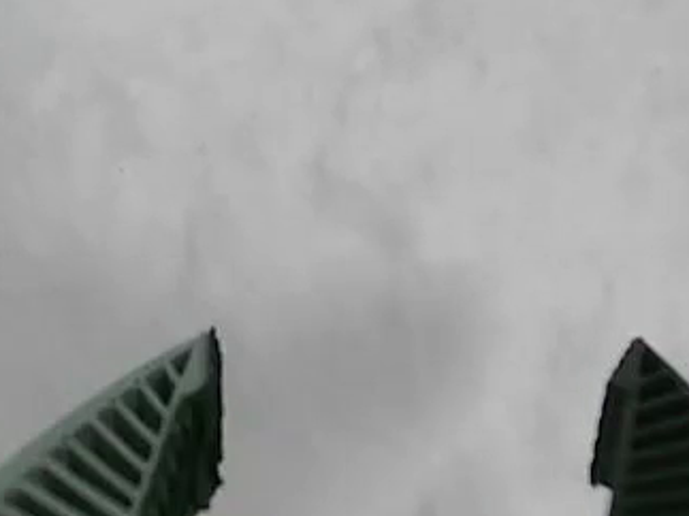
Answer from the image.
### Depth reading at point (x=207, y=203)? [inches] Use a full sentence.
From where the picture was taken, point (x=207, y=203) is about 6.7 inches away.

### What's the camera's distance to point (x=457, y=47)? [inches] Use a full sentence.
Seen from the camera, point (x=457, y=47) lies at a depth of 6.5 inches.

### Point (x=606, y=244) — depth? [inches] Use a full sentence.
The scene depth at point (x=606, y=244) is 6.2 inches.

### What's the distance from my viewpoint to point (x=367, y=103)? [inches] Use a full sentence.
Seen from the camera, point (x=367, y=103) lies at a depth of 6.6 inches.

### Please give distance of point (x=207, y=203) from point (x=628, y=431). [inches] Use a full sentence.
In the real scene, point (x=207, y=203) and point (x=628, y=431) are separated by 3.4 inches, point to point.

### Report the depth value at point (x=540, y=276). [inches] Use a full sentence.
Relative to the camera, point (x=540, y=276) sits at a depth of 6.3 inches.

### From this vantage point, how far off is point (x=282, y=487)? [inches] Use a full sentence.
Along the camera's viewing axis, point (x=282, y=487) is 6.4 inches out.

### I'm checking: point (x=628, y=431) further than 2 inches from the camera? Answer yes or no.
Yes

